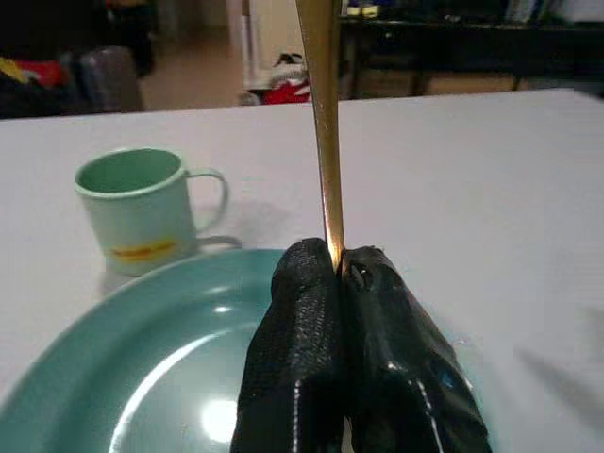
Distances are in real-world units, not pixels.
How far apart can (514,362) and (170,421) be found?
8.05 inches

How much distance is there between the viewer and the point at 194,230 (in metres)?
0.31

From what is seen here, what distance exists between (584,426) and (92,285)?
322 millimetres

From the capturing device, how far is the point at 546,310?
0.27 metres

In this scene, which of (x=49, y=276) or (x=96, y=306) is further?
(x=49, y=276)

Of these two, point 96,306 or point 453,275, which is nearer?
point 96,306

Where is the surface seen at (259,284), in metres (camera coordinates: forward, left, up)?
(0.256, 0.031, -0.039)

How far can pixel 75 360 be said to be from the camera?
0.662 ft

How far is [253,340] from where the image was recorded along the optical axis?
0.226 ft

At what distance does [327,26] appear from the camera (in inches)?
3.37

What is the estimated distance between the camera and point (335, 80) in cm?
8.9

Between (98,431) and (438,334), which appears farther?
(98,431)

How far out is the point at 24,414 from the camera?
17.7cm

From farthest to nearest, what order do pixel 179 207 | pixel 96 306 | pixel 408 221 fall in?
pixel 408 221 → pixel 179 207 → pixel 96 306

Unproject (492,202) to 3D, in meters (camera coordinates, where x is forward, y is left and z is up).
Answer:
(0.388, -0.189, 0.024)

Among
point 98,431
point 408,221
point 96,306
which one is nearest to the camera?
point 98,431

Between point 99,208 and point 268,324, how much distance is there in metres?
0.23

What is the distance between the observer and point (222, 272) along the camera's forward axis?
25.8 centimetres

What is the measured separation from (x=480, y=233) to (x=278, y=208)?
187 mm

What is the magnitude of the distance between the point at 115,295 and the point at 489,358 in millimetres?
234

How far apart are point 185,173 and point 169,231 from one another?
0.145ft

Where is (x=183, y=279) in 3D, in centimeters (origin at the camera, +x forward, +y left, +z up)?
(25.2, 8.0, -3.5)

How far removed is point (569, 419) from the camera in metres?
0.21
